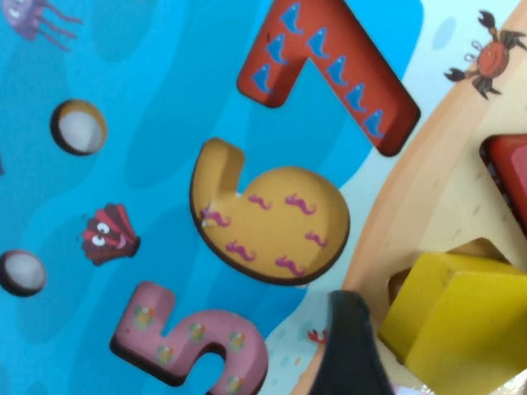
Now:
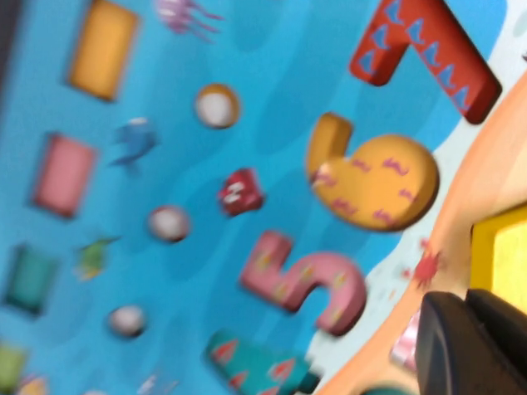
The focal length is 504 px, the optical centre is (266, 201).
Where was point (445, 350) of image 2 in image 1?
on the gripper
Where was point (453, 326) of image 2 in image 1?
on the gripper
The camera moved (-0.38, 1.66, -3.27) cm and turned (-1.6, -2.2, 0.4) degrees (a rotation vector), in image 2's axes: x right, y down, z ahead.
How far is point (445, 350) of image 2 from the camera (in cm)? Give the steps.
Match in image 1: it moves with the camera, so can't triangulate
Estimated depth ≈ 8.8 cm
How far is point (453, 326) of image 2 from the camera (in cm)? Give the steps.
Match in image 1: it moves with the camera, so can't triangulate
Estimated depth ≈ 9.4 cm
